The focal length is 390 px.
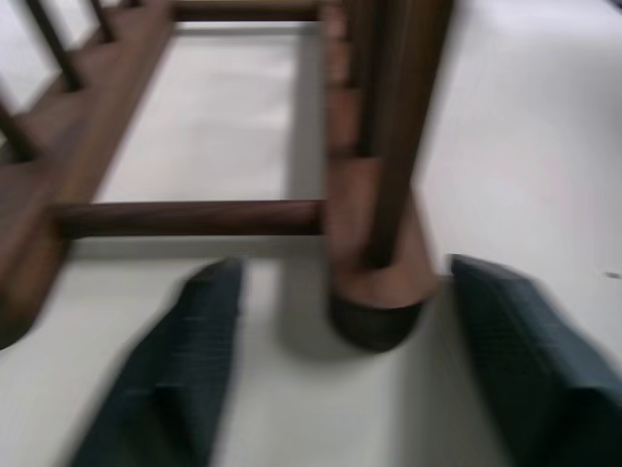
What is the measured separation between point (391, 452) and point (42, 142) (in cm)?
13.6

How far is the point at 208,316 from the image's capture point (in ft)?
0.241

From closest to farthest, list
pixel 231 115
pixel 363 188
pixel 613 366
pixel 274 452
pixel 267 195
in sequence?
pixel 613 366 < pixel 274 452 < pixel 363 188 < pixel 267 195 < pixel 231 115

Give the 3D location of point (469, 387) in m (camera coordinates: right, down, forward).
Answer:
(0.037, 0.036, 0.089)

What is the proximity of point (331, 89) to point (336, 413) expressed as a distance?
0.109 metres

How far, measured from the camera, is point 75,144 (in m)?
0.122

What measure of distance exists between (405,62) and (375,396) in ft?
0.233

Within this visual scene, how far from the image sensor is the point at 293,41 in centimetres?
21.3

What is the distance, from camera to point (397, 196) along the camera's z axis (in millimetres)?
73

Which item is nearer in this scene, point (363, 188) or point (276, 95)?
point (363, 188)

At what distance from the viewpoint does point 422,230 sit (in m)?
0.094

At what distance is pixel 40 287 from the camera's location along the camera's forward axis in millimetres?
100

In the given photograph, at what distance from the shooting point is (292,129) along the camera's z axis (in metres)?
0.159

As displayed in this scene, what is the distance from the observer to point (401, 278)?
85 mm

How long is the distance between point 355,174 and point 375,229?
0.030 m

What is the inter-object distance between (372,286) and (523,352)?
31 mm

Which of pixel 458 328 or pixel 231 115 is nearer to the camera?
pixel 458 328

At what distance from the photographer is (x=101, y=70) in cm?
15.9

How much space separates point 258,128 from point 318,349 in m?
0.099

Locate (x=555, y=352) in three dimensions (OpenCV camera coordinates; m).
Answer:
(0.040, 0.020, 0.062)

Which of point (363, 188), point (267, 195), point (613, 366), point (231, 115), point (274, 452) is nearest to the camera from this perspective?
point (613, 366)

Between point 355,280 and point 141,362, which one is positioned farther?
point 355,280

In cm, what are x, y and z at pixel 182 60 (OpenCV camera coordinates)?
(-6.8, -9.2, 20.2)
